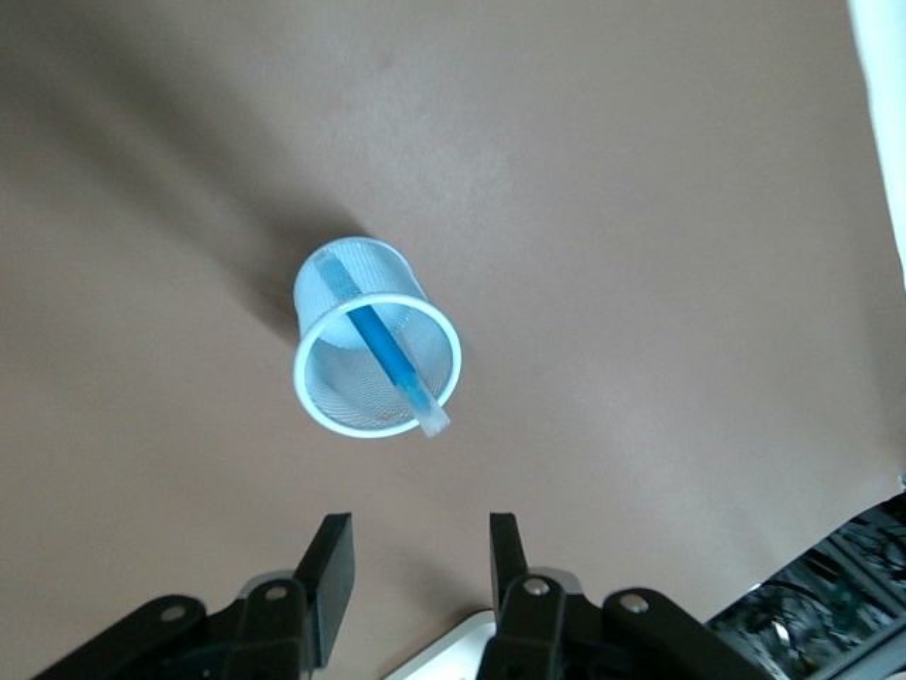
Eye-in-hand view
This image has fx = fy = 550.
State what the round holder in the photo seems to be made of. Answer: White mesh, probably metal
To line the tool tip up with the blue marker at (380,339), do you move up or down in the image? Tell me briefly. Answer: Up, in the camera frame.
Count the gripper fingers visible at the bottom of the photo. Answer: Two
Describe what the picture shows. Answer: A blue marker with a clear, pale end leans inside a white mesh cup on a plain beige-brown surface, with the black fingers of a gripper at the bottom edge.
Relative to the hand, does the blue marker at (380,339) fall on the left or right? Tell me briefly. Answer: Going by the photo, left.
